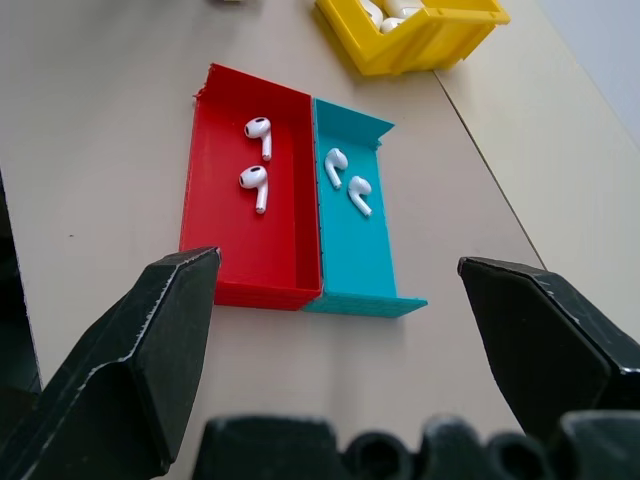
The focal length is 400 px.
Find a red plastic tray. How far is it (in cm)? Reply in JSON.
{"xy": [270, 269], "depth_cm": 24.1}
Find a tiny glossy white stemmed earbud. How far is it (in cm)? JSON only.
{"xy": [336, 159], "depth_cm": 29.2}
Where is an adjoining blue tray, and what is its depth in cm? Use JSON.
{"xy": [358, 279], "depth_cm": 26.5}
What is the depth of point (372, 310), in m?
0.248
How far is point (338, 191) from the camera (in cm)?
29.2
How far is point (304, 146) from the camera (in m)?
0.276
